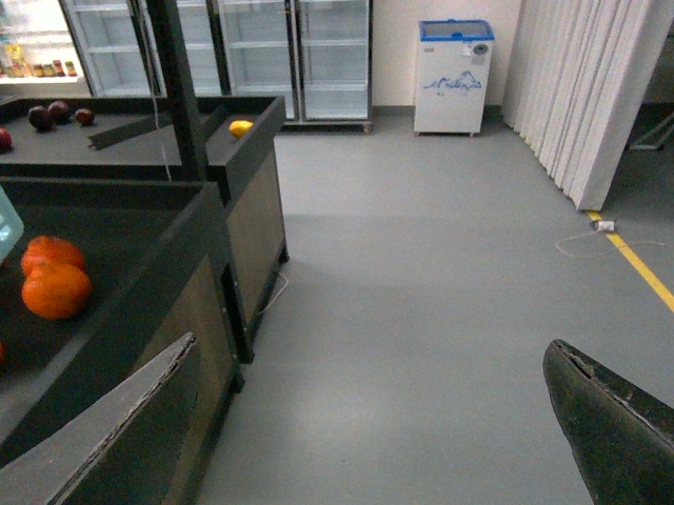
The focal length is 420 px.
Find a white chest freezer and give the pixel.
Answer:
(452,74)

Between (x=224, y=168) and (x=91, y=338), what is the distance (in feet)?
1.76

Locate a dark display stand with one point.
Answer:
(226, 201)

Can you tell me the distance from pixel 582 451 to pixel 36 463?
0.10 metres

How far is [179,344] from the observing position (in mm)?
93

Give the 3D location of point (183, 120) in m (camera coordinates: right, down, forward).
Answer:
(-0.340, -0.304, 0.923)

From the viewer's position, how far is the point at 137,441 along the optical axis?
0.242 feet

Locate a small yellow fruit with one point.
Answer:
(240,126)

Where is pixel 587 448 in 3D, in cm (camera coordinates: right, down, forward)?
(5.1, 3.9, 8.5)

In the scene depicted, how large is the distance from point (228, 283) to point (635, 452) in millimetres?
1110

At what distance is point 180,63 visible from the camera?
882 mm

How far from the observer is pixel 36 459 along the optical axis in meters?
0.06

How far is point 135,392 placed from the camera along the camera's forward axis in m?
0.08

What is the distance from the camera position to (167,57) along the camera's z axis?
0.87 metres

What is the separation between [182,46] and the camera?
2.904ft

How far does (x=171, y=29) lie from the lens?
84.4cm

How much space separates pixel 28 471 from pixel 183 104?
38.04 inches
